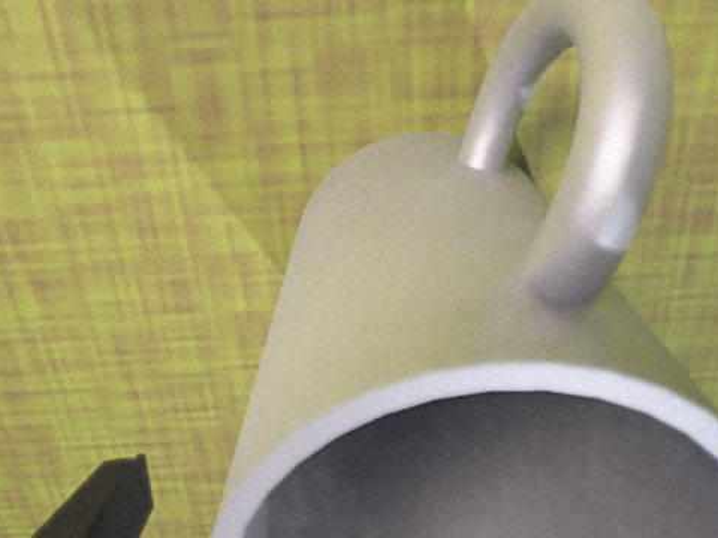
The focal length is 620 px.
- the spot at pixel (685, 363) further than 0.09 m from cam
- Yep
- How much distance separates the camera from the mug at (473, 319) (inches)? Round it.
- Looks like 3 in.
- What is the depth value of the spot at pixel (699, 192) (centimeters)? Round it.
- Estimated at 15 cm.
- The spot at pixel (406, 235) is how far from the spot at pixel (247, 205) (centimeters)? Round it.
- roughly 8 cm
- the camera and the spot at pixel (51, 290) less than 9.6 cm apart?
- Nope
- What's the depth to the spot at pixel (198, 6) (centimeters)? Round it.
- The camera is 14 cm from the spot at pixel (198, 6).
